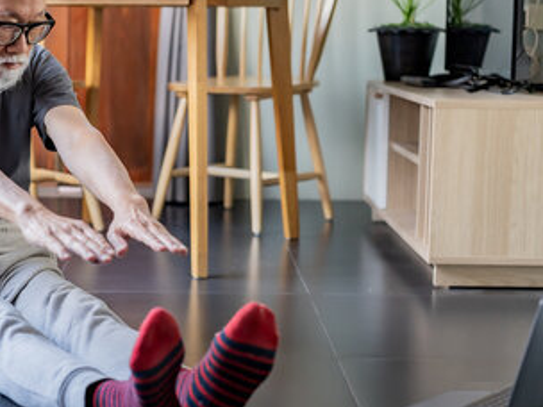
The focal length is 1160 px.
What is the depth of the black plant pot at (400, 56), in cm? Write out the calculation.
Edges: (370, 31), (439, 31)
Actual size ≈ 22.2 cm
Size in pixels = 439 - 370 = 69 px
Depth = focal length × actual size / size in pixels = 1160 × 22.2 / 69 = 373.2 cm
